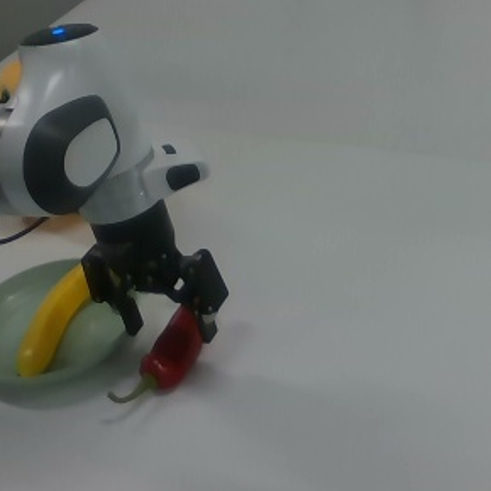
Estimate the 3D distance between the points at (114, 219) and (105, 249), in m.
0.05
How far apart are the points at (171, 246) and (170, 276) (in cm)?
3.1
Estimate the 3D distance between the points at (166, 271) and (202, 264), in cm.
3.8
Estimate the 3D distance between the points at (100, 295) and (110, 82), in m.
0.26
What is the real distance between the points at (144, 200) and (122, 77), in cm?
11.6
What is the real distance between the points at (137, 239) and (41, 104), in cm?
18.4
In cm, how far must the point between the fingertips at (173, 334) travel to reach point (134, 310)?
5.0
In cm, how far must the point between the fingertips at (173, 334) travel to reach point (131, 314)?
5.0
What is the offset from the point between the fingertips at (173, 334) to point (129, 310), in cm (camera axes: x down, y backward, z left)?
-2.4, -0.4, 4.6
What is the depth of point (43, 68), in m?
0.86
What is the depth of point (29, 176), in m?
0.82
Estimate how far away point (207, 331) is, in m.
1.03
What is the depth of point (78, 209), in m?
0.95
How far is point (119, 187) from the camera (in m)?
0.93
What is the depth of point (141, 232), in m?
0.96
